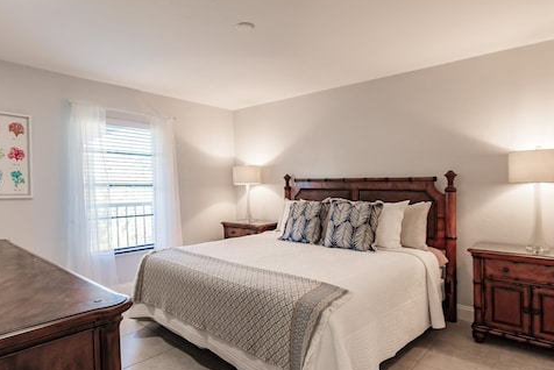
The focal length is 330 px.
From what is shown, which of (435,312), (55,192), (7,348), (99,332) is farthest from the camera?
(55,192)

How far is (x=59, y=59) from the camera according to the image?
3067mm

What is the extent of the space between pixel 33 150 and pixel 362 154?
343 cm

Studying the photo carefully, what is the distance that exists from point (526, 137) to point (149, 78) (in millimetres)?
3707

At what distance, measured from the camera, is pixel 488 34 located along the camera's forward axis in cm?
264

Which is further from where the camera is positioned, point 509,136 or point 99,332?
point 509,136

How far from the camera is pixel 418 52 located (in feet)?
9.88

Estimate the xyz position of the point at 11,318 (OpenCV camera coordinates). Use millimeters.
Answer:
(-717, 358, 903)

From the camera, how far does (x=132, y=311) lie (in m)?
3.06

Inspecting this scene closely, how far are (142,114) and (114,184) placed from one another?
0.92m

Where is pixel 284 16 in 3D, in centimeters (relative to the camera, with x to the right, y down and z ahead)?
(5, -120, 235)

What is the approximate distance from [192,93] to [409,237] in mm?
3093

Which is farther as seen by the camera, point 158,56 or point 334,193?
point 334,193

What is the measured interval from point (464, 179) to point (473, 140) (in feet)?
1.24

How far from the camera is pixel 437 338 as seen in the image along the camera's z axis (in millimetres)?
2864

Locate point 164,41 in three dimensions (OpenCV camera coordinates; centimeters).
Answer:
(-92, -118, 270)

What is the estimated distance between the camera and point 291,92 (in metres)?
4.31

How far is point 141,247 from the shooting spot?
4.16 m

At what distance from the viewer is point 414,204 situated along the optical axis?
332 centimetres

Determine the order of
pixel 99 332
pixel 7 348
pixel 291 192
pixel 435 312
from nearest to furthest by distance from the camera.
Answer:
pixel 7 348 < pixel 99 332 < pixel 435 312 < pixel 291 192

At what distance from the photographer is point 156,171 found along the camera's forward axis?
4.24m

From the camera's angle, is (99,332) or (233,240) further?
(233,240)

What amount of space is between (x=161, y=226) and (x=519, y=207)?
382cm
